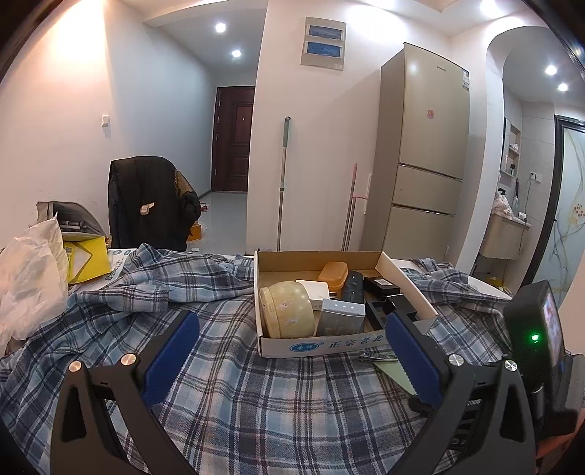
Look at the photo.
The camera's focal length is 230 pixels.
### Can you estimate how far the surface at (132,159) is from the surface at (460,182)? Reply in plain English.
That's roughly 213 centimetres.

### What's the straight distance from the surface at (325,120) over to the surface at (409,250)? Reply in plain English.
Close to 110 centimetres.

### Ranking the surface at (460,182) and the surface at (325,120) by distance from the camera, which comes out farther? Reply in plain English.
The surface at (325,120) is more distant.

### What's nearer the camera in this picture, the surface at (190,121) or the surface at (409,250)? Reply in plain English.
That would be the surface at (409,250).

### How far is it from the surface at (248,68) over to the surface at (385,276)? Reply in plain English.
Looks like 438 centimetres.

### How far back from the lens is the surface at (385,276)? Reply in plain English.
The camera is 39 centimetres from the surface at (385,276).

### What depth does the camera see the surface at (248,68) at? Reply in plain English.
The surface at (248,68) sits about 309 centimetres away.

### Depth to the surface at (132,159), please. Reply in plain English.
The camera is 108 centimetres from the surface at (132,159).

